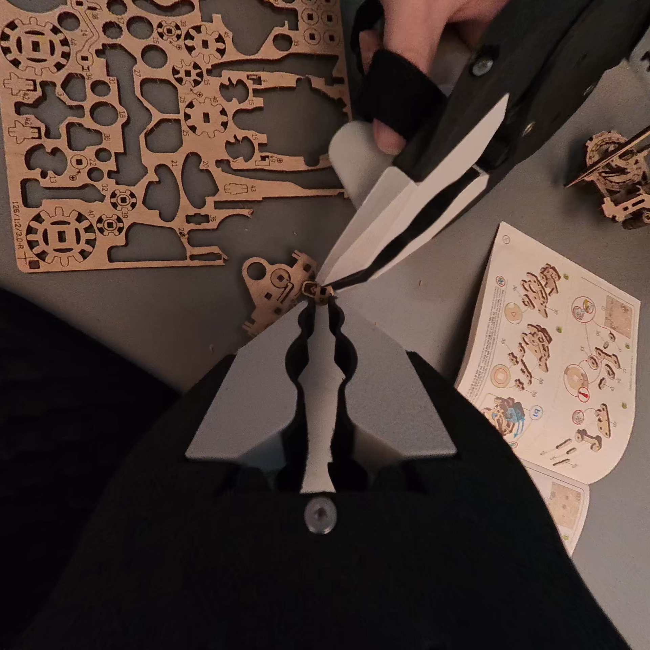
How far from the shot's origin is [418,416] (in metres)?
0.07

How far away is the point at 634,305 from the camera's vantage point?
0.709ft

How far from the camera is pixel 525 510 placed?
5.4 centimetres

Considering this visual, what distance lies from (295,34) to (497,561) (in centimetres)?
24.9

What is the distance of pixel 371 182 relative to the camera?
5.04 inches

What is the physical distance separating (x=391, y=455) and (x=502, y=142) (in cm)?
15.1

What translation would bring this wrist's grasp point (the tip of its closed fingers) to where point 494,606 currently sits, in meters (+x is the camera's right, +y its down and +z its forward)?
(0.026, 0.055, -0.113)

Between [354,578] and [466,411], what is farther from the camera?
[466,411]

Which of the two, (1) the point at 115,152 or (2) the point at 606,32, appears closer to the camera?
(2) the point at 606,32

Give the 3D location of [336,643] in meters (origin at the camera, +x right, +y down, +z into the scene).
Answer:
(0.001, 0.043, 0.037)

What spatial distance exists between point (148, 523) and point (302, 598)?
0.03 meters

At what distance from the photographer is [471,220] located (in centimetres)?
19.1

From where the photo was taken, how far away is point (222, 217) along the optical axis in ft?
0.51

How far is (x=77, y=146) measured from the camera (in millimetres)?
145

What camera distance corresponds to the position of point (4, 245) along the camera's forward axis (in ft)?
0.45

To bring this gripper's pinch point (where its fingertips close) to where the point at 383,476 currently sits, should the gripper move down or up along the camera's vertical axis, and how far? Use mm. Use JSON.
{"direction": "down", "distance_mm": 46}

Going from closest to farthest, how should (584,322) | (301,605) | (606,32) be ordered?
(301,605)
(606,32)
(584,322)

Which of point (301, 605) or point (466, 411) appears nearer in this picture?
point (301, 605)

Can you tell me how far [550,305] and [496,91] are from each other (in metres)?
0.16

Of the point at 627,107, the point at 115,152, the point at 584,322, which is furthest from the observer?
the point at 627,107

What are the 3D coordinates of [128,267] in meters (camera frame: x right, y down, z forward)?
(-0.105, -0.031, 0.146)

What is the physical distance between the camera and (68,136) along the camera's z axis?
5.61 inches

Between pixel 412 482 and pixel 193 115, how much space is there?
0.20m

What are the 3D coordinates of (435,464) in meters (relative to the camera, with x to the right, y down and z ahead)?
(0.025, 0.032, 0.062)

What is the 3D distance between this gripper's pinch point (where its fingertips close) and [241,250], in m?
0.06

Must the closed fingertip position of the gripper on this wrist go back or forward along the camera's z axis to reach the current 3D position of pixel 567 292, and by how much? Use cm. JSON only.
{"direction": "forward", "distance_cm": 4.8}
